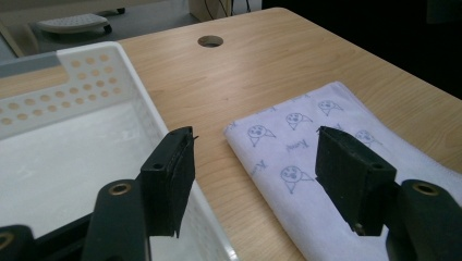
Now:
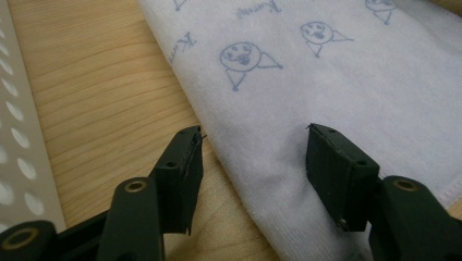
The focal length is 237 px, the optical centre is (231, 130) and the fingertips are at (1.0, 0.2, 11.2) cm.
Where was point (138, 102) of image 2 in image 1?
[232, 197]
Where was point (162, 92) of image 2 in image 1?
[244, 191]
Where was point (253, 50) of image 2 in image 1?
[297, 171]
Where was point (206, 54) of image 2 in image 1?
[273, 173]
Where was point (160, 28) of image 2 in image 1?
[244, 156]
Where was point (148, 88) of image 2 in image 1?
[236, 188]
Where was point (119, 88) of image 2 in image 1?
[220, 188]
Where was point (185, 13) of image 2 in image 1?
[259, 148]
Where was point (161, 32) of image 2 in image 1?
[245, 157]
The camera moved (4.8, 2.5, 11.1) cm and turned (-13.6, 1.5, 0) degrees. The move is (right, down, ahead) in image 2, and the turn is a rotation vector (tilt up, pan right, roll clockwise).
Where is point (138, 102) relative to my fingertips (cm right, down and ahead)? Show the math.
In image 1: (232, 197)
Lens distortion: small
With the camera's turn undone = (232, 197) rotated by (13.6, -1.5, 0) degrees = (226, 139)
Disparity in x = 226 - 138 = 88 px
Pixels from centre = 226 - 231 = -5 px
Depth = (focal length * move right - pixels from centre * move ahead) / disparity = (237 * 4.8 - (-5) * 11.1) / 88 = (1137.6 - (-55.5)) / 88 = 1193.1 / 88 = 13.6 cm
Right of the camera = (x - centre x) * depth / focal length = (138 - 231) * 13.6 / 237 = -5.3 cm
Down from the camera = (y - centre y) * depth / focal length = (102 - 130) * 13.6 / 237 = -1.6 cm
From the fingertips = (right, down, depth) - fingertips = (-5.3, -1.6, 13.6) - (1.0, 0.2, 11.2) = (-6.3, -1.8, 2.4) cm
Would the fingertips close on that exact spot? no
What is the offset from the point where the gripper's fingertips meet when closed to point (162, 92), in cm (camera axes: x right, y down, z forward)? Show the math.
In image 1: (244, 191)
Lens distortion: small
With the camera's turn undone = (244, 191) rotated by (13.6, -1.5, 0) degrees = (237, 133)
Disparity in x = 237 - 162 = 75 px
Pixels from centre = 237 - 231 = 6 px
Depth = (focal length * move right - pixels from centre * move ahead) / disparity = (237 * 4.8 - 6 * 11.1) / 75 = (1137.6 - 66.6) / 75 = 1071 / 75 = 14.3 cm
Right of the camera = (x - centre x) * depth / focal length = (162 - 231) * 14.3 / 237 = -4.2 cm
Down from the camera = (y - centre y) * depth / focal length = (92 - 130) * 14.3 / 237 = -2.3 cm
From the fingertips = (right, down, depth) - fingertips = (-4.2, -2.3, 14.3) - (1.0, 0.2, 11.2) = (-5.2, -2.5, 3.1) cm
Would the fingertips close on that exact spot? no
